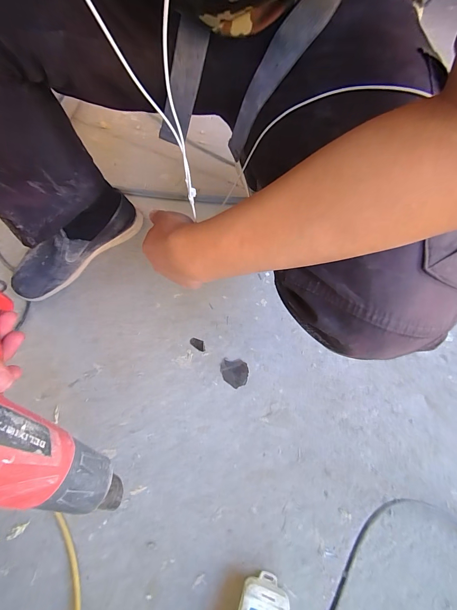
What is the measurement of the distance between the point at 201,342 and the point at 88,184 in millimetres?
294

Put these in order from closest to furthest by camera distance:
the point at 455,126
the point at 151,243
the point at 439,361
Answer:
the point at 455,126, the point at 151,243, the point at 439,361

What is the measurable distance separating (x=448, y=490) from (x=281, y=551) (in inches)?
9.56

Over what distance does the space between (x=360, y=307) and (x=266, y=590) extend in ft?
1.192

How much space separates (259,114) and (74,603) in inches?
24.34

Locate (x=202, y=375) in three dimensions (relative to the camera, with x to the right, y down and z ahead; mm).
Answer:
(-42, 115, 500)

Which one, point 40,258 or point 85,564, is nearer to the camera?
point 85,564

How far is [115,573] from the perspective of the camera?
397 mm

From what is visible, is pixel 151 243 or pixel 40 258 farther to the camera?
pixel 40 258

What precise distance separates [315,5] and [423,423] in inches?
20.87

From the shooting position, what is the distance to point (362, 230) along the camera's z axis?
0.194 metres

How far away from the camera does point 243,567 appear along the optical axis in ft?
1.288

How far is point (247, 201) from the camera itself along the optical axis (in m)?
0.240

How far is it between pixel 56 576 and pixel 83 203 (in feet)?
1.667

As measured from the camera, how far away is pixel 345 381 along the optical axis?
48.5 centimetres

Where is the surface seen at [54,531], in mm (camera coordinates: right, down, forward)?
(-235, 306, 414)

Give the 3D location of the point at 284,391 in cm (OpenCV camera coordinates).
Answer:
(8.9, 13.7, 48.3)

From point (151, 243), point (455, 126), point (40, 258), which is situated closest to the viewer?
point (455, 126)

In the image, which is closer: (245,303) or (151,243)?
(151,243)

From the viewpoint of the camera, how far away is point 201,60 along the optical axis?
33.1cm

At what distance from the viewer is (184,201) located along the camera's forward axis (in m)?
0.647

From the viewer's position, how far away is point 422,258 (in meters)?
0.224

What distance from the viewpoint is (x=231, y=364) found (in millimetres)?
505
